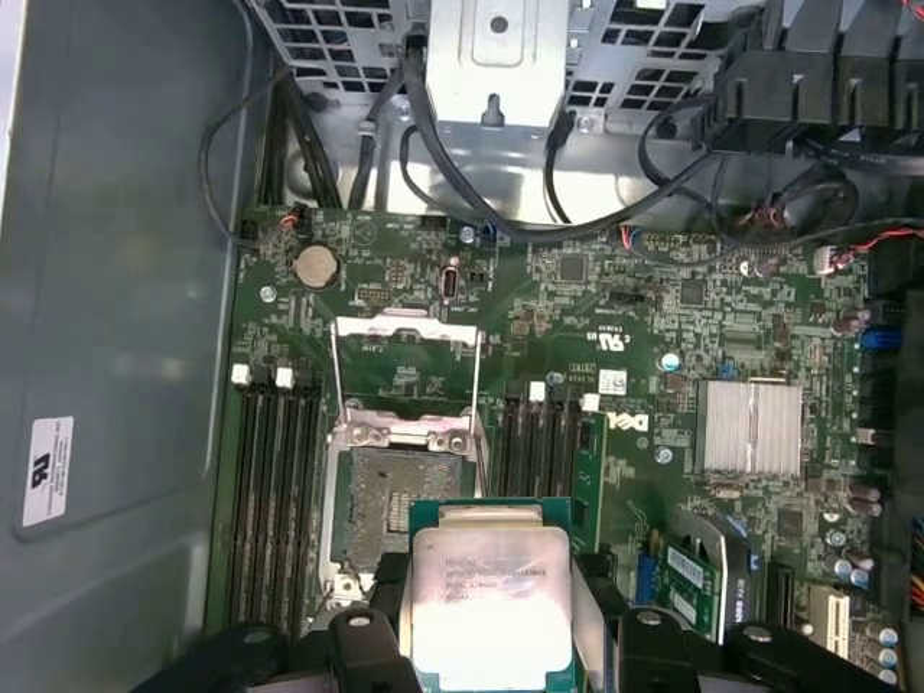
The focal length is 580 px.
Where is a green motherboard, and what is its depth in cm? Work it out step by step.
Position in the image: (604, 342)
Endpoints: (224, 418), (855, 441)
Apparent size = √((855 − 224)² + (441 − 418)²) = 631 px
Real size ≈ 30.1 cm
Depth = focal length × real size ÷ apparent size = 580 × 30.1 ÷ 631 = 27.7 cm
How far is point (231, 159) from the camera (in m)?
0.269
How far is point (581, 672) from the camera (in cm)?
15.5
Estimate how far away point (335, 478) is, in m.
0.270
